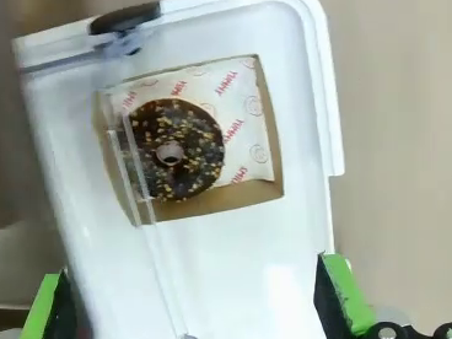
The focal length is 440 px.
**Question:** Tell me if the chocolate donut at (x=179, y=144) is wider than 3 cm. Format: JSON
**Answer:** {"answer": true}

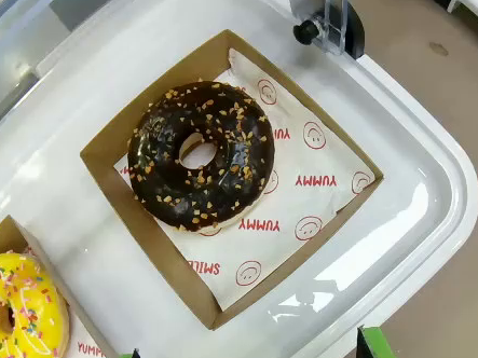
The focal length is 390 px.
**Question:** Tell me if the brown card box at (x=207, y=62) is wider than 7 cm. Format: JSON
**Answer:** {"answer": true}

